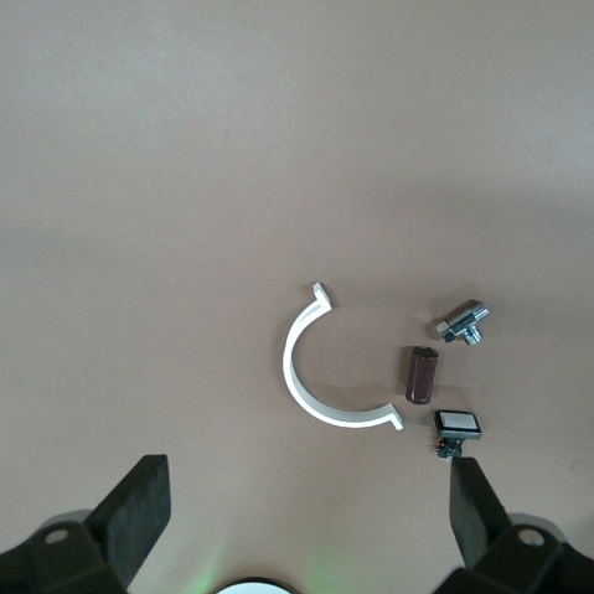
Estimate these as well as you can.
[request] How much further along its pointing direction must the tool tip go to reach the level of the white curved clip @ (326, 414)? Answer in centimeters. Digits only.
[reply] 39.1
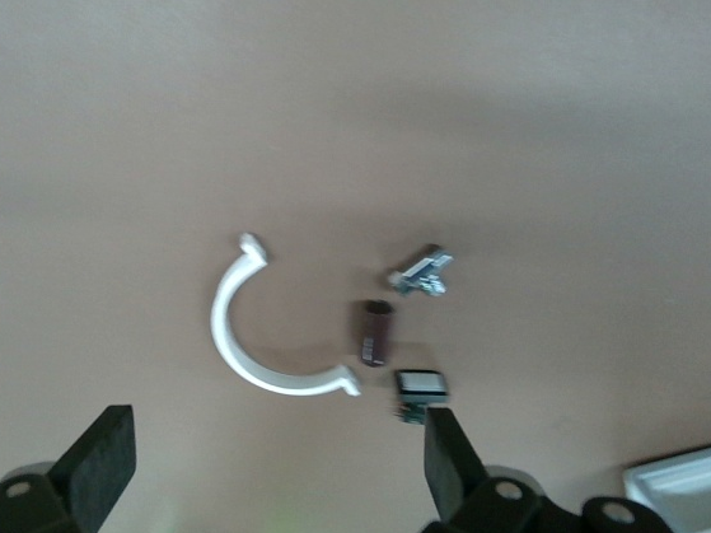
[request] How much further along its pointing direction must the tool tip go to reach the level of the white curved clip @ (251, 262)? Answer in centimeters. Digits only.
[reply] 29.5
